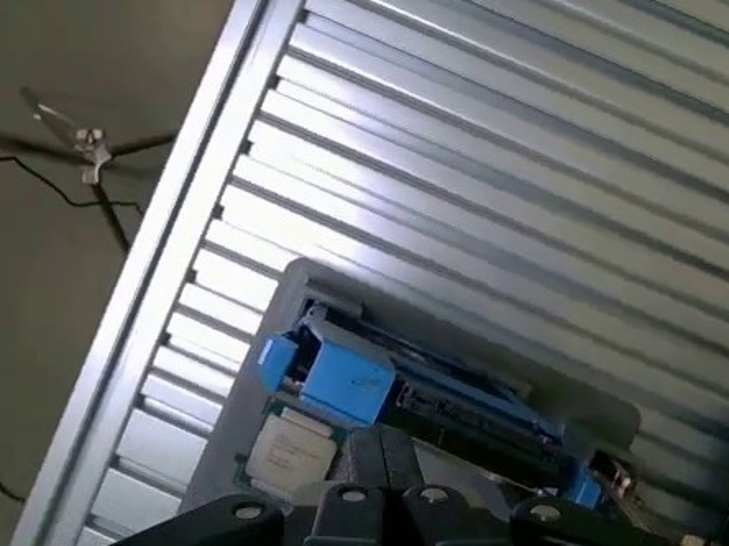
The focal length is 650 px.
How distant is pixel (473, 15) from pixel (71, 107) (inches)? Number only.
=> 41.4
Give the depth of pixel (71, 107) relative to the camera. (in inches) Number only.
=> 47.1
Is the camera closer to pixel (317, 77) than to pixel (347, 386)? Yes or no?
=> no
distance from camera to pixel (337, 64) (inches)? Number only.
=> 14.4
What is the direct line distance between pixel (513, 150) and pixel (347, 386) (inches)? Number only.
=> 8.3
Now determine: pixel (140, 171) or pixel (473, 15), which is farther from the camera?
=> pixel (140, 171)
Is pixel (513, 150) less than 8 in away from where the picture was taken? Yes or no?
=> no
